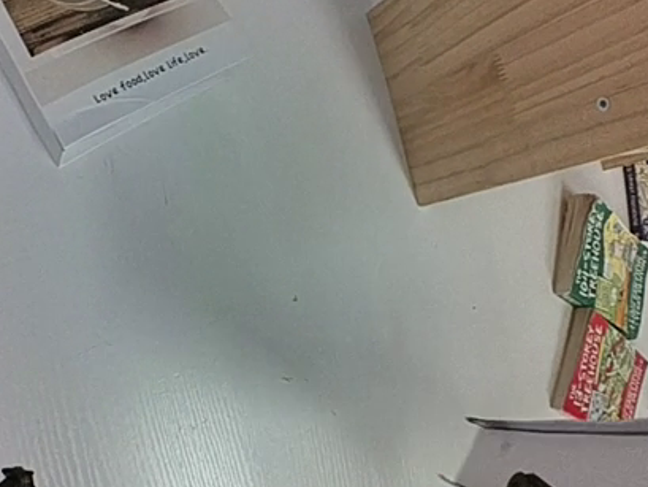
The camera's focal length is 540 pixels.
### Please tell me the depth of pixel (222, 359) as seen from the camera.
38.1 cm

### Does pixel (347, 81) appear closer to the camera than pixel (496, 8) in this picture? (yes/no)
No

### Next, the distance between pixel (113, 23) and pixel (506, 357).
48.3 cm

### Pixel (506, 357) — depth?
54.4 cm

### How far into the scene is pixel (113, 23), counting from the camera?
32.4 cm

